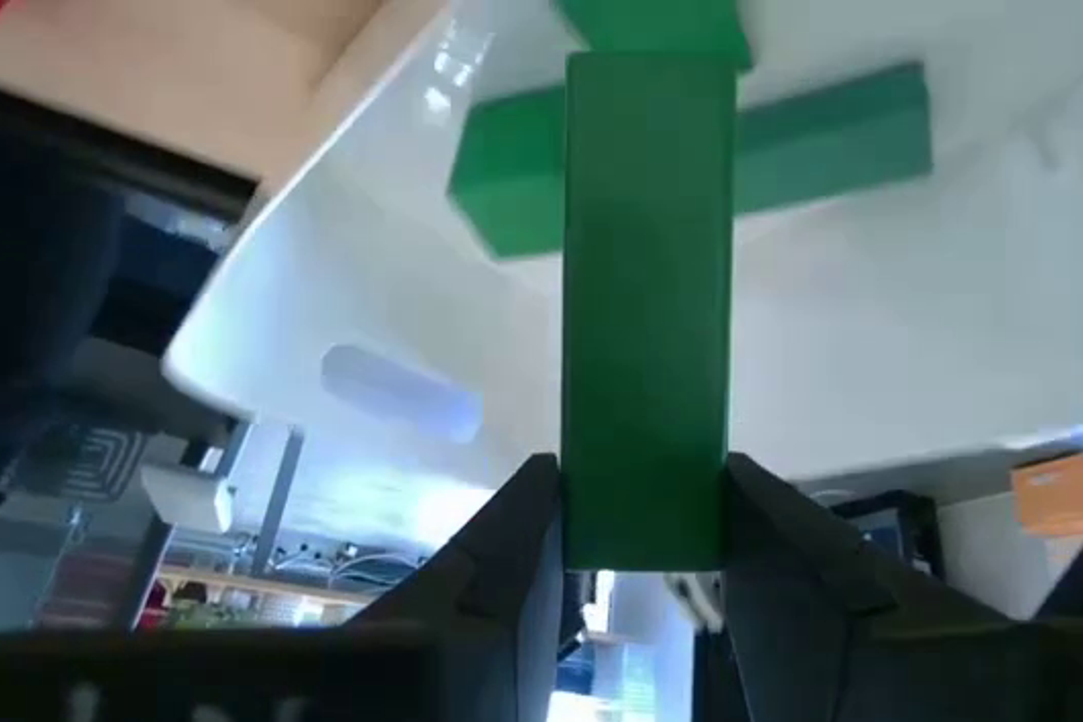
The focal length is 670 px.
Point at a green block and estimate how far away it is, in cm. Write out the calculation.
Pixel: (643, 288)
Endpoints: (642, 569), (651, 53)
Span in pixels = sqrt((651 - 642)^2 + (569 - 53)^2) = 516 px
Physical span: about 7.2 cm
Distance = focal length * physical span / span in pixels = 670 * 7.2 / 516 = 9.3 cm
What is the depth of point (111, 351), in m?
0.842
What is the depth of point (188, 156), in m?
0.215
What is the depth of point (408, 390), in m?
0.213
